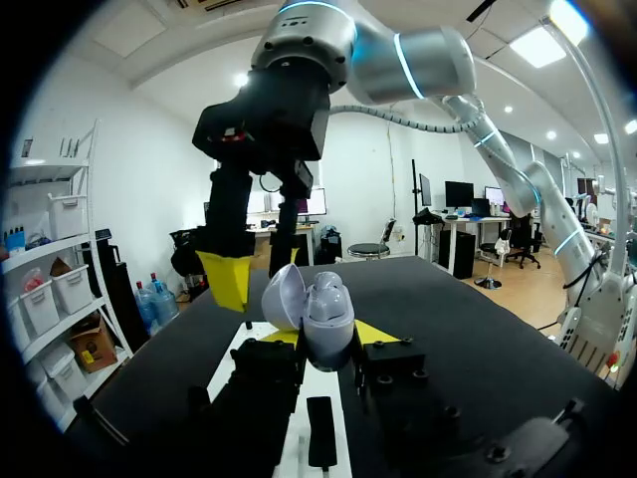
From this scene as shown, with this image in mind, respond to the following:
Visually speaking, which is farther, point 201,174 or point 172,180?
point 201,174

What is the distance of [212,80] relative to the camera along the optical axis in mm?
1509

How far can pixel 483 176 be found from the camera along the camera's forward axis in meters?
2.72

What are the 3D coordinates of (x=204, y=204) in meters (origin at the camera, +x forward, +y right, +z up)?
(2.583, -1.758, 0.547)

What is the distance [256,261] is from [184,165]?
1.97 meters

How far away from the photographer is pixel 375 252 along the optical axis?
1.63 m

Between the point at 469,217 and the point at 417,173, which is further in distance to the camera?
the point at 417,173

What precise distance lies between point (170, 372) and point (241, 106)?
1.096 feet

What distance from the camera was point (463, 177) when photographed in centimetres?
272.2

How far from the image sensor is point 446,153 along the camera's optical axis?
105.06 inches

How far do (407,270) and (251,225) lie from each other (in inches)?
93.06

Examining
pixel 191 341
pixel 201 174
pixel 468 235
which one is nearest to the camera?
pixel 191 341

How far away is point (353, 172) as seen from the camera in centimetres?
278.1

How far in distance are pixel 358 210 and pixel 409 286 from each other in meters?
2.46

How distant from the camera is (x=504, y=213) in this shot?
8.028 ft

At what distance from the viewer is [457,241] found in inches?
81.42

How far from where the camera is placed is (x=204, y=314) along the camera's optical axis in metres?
0.37

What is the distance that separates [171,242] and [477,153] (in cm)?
472.8

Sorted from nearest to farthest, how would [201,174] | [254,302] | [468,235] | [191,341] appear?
[191,341] < [254,302] < [468,235] < [201,174]

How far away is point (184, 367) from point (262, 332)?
0.15 m

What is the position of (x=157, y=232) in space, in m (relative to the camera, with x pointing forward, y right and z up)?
(1.808, -1.940, 0.120)

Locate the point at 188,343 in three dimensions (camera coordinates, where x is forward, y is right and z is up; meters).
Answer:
(0.270, -0.238, -0.171)

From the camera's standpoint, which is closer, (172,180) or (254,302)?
(254,302)
